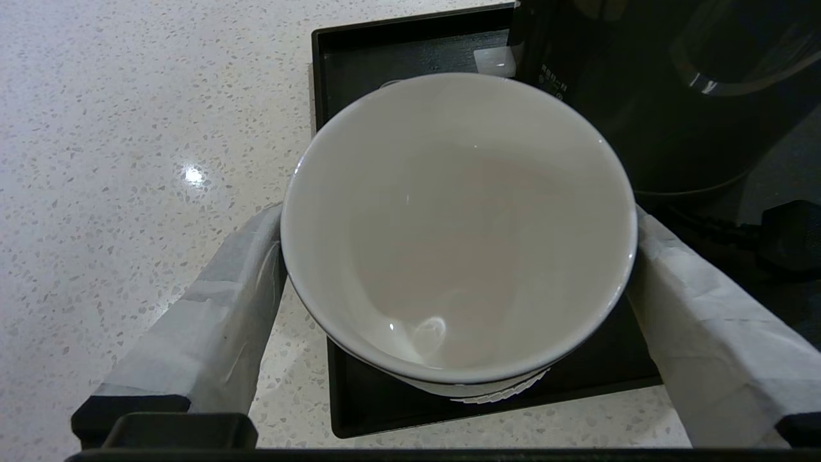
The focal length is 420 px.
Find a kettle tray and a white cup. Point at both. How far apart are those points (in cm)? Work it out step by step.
Kettle tray: at (385, 58), depth ~ 28.1 cm
White cup: at (458, 212), depth ~ 14.4 cm
Gap across the image ~ 11.6 cm
Depth gap = 28.1 - 14.4 = 13.7 cm
Distance = sqrt(gap across the image**2 + depth gap**2) = sqrt(11.6**2 + 13.7**2) = 18.0 cm
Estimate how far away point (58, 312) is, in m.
0.215
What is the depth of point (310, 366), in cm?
19.5
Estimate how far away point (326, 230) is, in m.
0.125
